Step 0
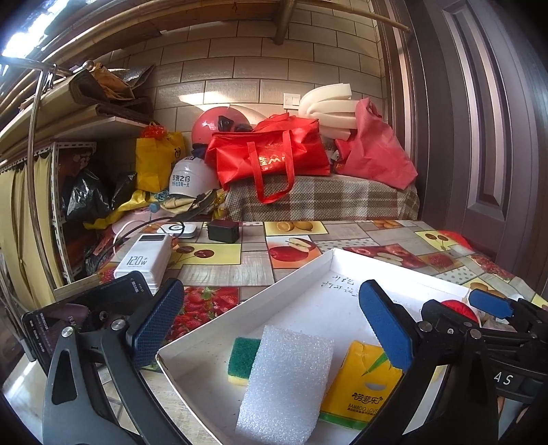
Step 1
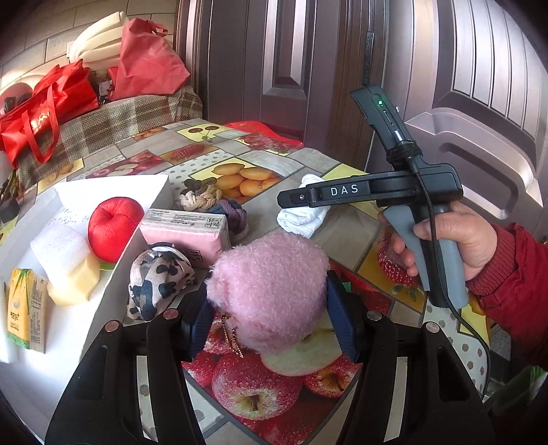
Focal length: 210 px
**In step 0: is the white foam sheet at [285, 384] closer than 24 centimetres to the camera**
Yes.

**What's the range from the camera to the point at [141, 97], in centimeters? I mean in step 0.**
72.8 centimetres.

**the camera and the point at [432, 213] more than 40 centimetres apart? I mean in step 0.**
Yes.

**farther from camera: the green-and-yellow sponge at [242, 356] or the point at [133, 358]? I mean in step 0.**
The green-and-yellow sponge at [242, 356].

